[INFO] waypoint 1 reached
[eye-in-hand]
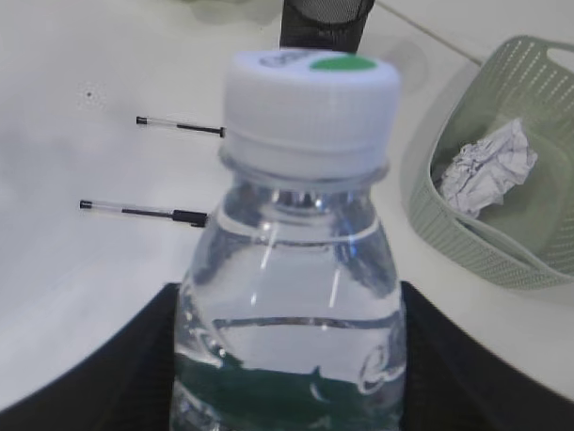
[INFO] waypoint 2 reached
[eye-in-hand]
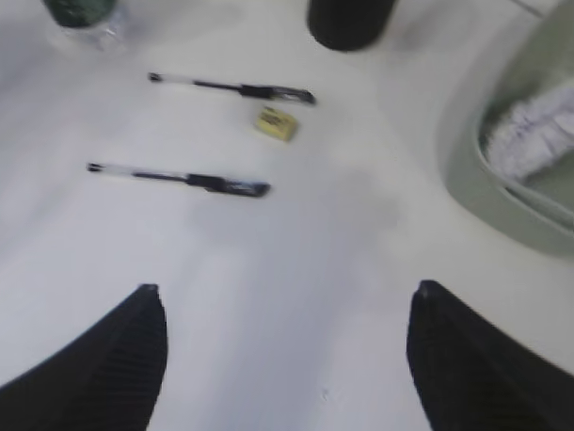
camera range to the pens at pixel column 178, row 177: 15.5in
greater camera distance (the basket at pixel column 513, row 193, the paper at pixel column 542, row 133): the paper
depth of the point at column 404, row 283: 14.6in
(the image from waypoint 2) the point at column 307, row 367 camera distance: 13.8in
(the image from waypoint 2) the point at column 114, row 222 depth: 15.0in
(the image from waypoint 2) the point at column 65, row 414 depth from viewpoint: 2.8in
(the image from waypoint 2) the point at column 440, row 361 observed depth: 3.9in
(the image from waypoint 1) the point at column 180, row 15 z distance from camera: 20.5in
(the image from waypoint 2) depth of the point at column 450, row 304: 4.0in
